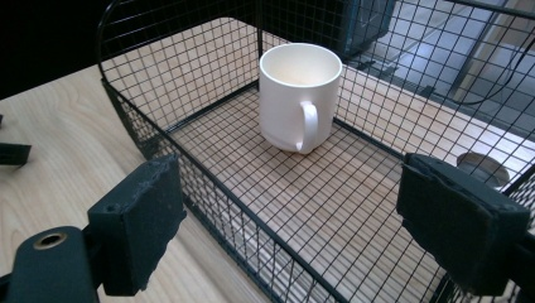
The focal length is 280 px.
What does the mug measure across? 7.7 centimeters
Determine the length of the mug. 11.6 centimeters
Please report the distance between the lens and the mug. 24.5 centimeters
